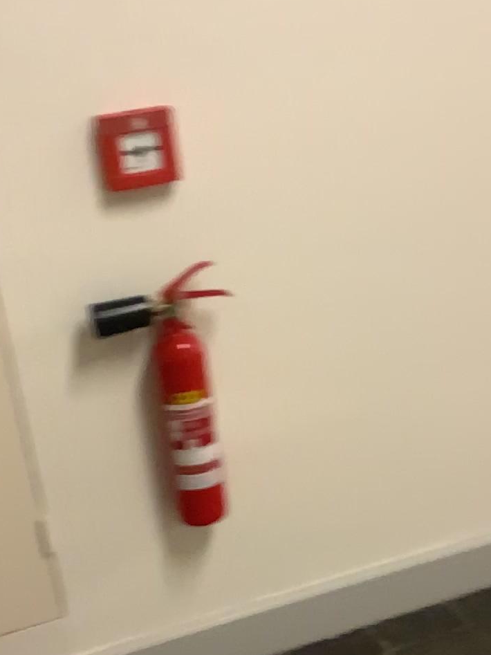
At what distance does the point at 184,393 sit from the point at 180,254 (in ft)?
0.89

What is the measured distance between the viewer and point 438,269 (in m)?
2.34

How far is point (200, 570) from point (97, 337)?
57 centimetres

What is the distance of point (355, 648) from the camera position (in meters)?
2.41

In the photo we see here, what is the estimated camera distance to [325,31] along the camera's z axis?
6.97 feet

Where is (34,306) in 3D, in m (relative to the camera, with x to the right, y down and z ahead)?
(-0.39, -0.04, 2.07)

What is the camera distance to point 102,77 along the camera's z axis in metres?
2.01

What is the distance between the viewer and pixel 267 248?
2.21 metres

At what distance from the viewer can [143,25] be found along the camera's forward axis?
201 centimetres

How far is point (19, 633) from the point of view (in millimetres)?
2235

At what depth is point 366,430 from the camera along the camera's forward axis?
239 centimetres

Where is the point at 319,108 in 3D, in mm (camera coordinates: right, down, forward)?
(144, -421, 2165)

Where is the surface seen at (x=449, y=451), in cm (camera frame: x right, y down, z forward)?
(46, 28, 247)

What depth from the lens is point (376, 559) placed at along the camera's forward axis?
97.4 inches
